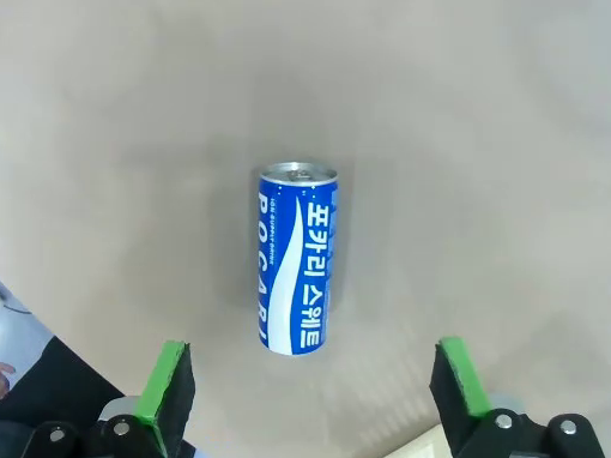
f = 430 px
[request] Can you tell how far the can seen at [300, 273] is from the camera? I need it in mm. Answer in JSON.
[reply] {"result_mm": 278}
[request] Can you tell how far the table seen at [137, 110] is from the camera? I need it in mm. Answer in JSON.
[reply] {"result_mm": 311}
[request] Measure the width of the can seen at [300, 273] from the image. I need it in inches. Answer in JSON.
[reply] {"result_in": 2.0}
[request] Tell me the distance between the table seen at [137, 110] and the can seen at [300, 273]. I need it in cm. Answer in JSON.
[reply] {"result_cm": 17.3}
